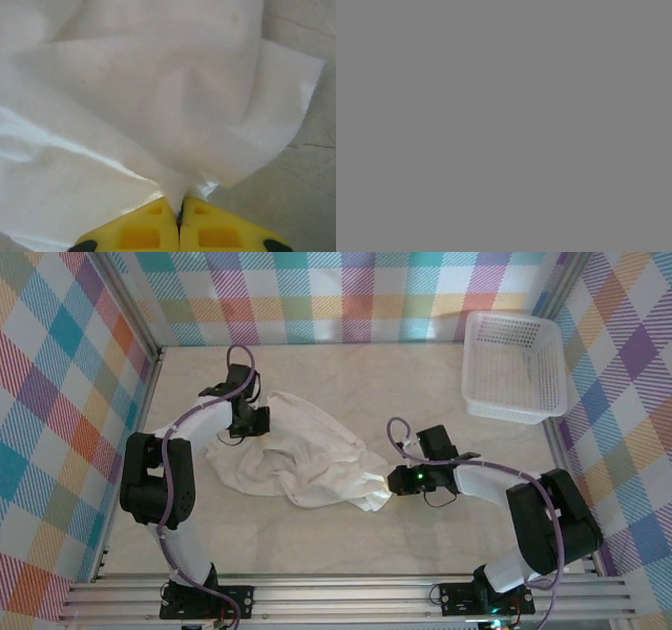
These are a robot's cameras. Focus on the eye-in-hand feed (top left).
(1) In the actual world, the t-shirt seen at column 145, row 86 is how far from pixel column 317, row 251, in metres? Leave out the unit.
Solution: 0.085
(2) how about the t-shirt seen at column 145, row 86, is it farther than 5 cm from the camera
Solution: Yes
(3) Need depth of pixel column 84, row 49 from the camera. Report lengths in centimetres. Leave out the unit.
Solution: 11.1
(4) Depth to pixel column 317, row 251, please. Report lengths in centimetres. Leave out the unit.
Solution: 9.0
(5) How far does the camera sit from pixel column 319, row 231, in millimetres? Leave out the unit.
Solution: 89
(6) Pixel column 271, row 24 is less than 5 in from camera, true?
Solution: Yes
